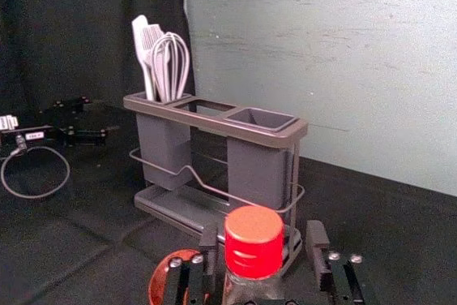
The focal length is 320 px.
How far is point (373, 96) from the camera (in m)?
0.79
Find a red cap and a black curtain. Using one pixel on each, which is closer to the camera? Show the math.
Red cap: at (254, 242), depth ≈ 14.5 cm
Black curtain: at (80, 11), depth ≈ 84.9 cm
Comparison: 14.5 < 84.9
Answer: red cap
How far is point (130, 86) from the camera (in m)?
0.98
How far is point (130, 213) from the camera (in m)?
0.44
